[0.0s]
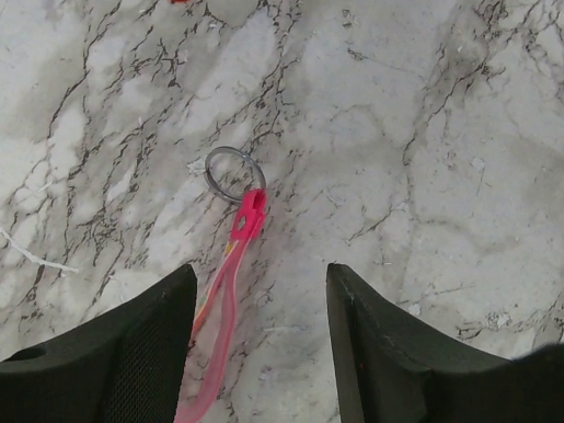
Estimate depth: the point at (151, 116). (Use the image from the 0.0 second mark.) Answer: 20.5 cm.
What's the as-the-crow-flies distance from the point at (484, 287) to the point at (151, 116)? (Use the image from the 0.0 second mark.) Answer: 18.3 cm.
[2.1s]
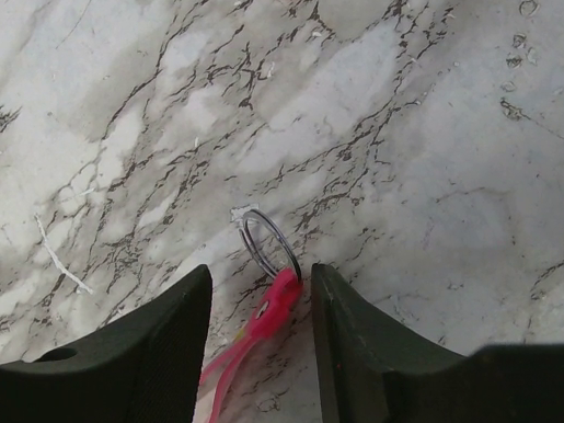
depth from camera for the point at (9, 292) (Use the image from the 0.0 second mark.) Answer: 18.5 cm.
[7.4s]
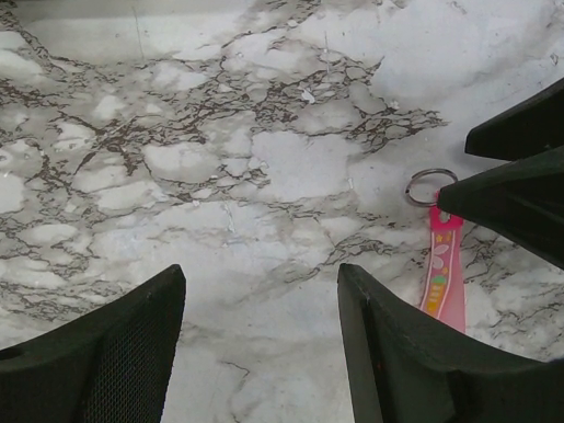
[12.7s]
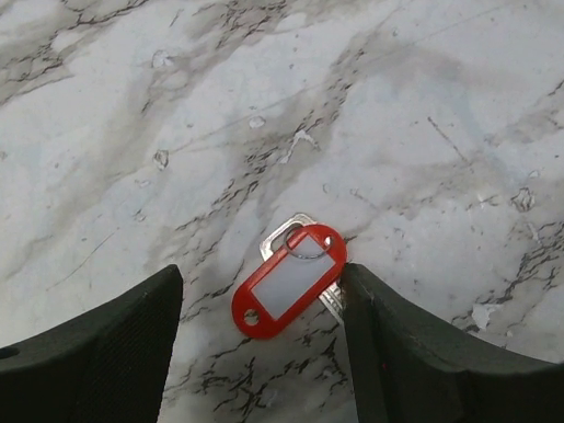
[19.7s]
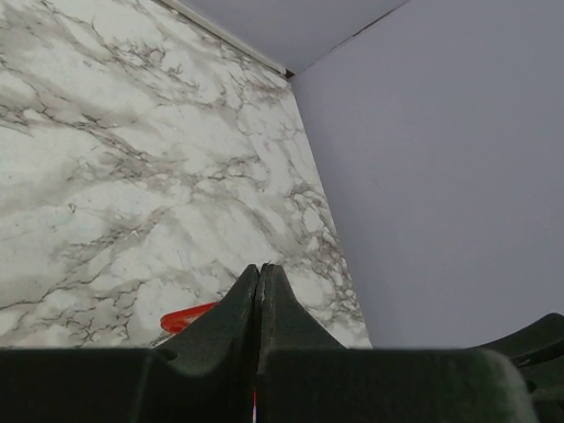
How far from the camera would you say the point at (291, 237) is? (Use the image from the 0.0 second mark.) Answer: 20.4 cm.
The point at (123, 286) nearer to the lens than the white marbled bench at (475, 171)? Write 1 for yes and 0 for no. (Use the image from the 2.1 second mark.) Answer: 0
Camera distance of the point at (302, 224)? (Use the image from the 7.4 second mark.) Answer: 24.4 cm.
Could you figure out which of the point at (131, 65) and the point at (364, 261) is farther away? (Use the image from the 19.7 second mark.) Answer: The point at (364, 261).
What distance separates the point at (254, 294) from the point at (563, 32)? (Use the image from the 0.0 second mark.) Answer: 22.5 cm.
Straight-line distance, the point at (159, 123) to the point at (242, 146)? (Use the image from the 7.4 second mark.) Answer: 4.7 cm.
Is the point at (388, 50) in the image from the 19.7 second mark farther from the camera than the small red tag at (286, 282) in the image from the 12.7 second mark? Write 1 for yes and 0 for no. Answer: 1
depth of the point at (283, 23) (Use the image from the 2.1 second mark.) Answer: 16.5 cm.
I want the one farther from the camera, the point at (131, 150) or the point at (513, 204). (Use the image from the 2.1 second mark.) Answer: The point at (131, 150).
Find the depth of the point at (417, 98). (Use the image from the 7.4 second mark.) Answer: 27.2 cm.
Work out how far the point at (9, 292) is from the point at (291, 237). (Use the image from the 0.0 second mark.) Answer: 12.7 cm.
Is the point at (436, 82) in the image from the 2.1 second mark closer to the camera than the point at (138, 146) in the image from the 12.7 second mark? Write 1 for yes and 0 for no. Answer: 1
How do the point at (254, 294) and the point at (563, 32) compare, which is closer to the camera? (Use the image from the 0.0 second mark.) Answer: The point at (254, 294).
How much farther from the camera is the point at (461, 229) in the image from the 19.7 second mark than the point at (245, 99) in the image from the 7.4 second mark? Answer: 40.1 cm.
